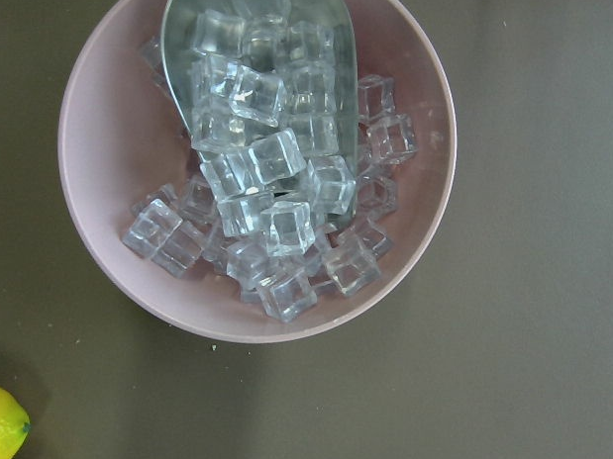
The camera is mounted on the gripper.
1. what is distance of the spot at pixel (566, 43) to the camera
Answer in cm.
It's roughly 31.8 cm from the lens.
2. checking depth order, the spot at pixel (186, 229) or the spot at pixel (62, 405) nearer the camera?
The spot at pixel (186, 229) sits closer.
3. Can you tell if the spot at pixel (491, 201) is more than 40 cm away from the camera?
no
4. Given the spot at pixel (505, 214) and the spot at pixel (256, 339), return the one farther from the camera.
I think the spot at pixel (505, 214).
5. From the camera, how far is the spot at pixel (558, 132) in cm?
Looks like 31.8 cm.
